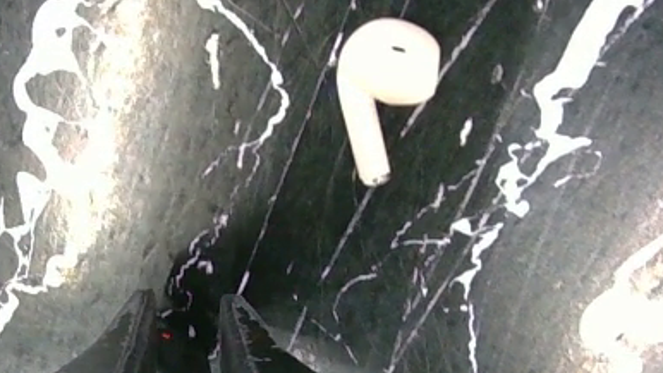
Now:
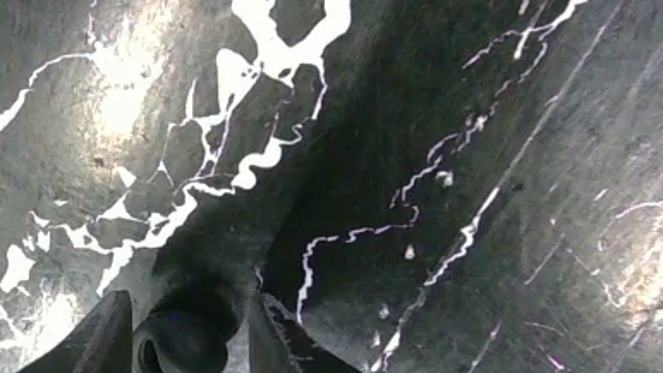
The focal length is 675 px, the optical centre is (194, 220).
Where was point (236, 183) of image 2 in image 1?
[46, 282]
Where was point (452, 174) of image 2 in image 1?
[211, 263]
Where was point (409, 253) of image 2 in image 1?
[191, 332]
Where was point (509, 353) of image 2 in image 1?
out of view
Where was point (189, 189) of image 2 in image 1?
[11, 289]
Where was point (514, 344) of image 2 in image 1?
out of view
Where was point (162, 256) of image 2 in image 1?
out of view
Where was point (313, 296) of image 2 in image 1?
out of view
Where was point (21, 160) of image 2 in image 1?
out of view
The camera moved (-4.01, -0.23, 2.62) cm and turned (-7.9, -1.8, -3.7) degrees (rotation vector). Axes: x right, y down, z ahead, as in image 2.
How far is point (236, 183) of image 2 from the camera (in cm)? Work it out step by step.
Same point in image 1: (46, 282)
Lens distortion: small
Corrected for the turn = (46, 282) rotated by (7.9, 1.8, 3.7) degrees = (68, 180)
Shift in x = 68 - 236 = -168 px
Pixels from centre = 68 - 194 = -126 px
Depth = (focal length · move right - pixels from centre · move ahead) / shift = (675 · (-4.01) - (-126) · 2.62) / (-168) = (-2706.75 - (-330.12)) / (-168) = -2376.63 / (-168) = 14.1 cm
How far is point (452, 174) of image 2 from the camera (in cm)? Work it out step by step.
Same point in image 1: (211, 263)
Lens distortion: small
Corrected for the turn = (211, 263) rotated by (7.9, 1.8, 3.7) degrees = (232, 172)
Shift in x = 232 - 452 = -220 px
Pixels from centre = 232 - 194 = 38 px
Depth = (focal length · move right - pixels from centre · move ahead) / shift = (675 · (-4.01) - 38 · 2.62) / (-220) = (-2706.75 - 99.56) / (-220) = -2806.31 / (-220) = 12.8 cm
